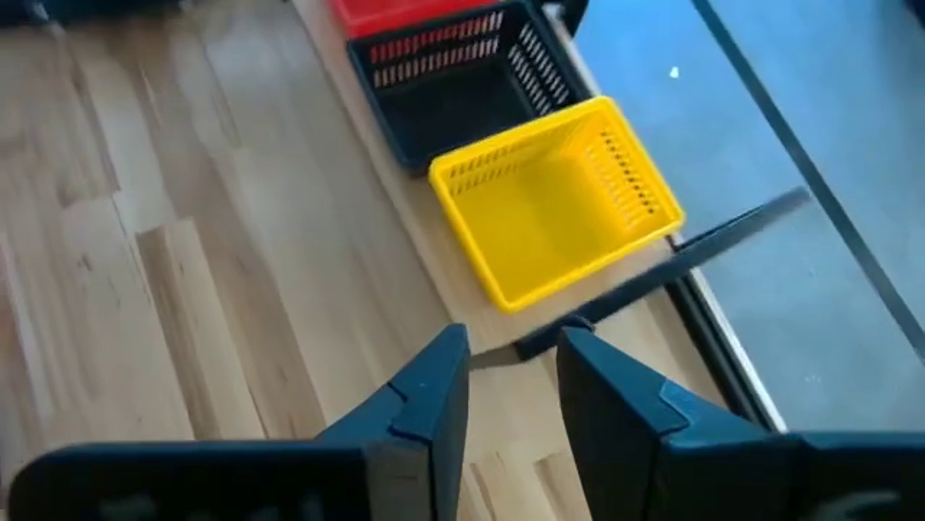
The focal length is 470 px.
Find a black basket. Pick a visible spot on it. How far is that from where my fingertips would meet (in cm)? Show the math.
Where the fingertips would meet: at (518, 341), depth ≈ 10.9 cm
Black basket: at (470, 73), depth ≈ 45.1 cm
Ahead = object depth − fingertip depth = 45.1 − 10.9 = 34.2 cm
Right of the fingertips ≈ -1.3 cm
Down from the fingertips ≈ -20.0 cm
Total distance = √(ahead² + right² + down²) = √(34.2² + (-1.3)² + (-20.0)²) = 39.6 cm
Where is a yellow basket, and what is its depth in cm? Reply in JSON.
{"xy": [557, 200], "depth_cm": 41.1}
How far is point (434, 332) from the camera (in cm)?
39.7
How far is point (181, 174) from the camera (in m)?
0.397
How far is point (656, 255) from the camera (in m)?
0.408
